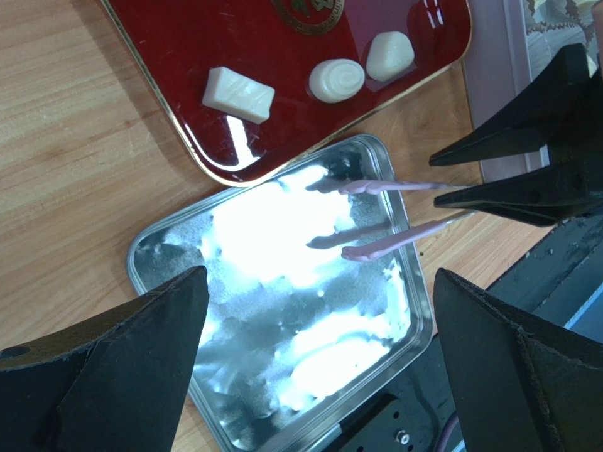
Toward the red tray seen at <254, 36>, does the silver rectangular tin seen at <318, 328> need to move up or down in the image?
up
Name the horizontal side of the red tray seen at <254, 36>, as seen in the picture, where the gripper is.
right
